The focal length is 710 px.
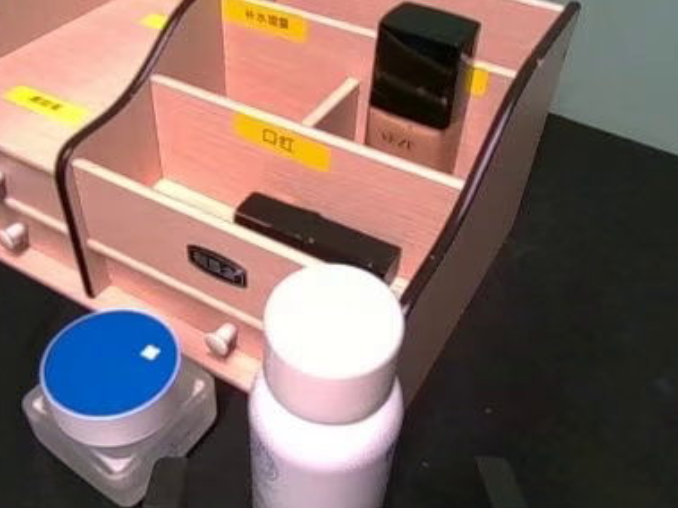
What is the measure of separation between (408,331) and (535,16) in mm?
179

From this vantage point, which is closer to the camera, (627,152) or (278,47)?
(278,47)

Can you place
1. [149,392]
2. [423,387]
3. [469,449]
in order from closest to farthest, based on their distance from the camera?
[149,392], [469,449], [423,387]

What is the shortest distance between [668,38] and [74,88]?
0.377 meters

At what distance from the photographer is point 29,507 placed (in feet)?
0.918

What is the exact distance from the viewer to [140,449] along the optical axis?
26.4cm

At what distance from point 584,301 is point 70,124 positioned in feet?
0.924

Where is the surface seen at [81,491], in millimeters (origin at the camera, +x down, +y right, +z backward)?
(99, -107, -287)

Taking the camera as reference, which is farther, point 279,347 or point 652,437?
point 652,437

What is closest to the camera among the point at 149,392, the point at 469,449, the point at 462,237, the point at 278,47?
the point at 149,392

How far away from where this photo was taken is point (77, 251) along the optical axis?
334 mm

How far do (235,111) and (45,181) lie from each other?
0.314 ft

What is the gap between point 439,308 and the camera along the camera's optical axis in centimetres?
29.8

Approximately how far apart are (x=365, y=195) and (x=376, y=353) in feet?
0.489

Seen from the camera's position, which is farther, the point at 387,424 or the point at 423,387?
the point at 423,387

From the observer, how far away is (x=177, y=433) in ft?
0.916

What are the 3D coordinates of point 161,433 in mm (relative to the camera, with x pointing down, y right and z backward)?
(70, -69, -270)

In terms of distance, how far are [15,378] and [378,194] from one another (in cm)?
19.1

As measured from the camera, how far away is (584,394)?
13.39 inches

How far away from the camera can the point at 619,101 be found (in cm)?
51.6

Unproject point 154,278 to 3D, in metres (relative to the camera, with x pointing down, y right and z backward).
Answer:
(0.011, -0.086, -0.323)

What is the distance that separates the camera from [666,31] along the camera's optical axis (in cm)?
47.3

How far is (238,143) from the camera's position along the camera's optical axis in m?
0.325
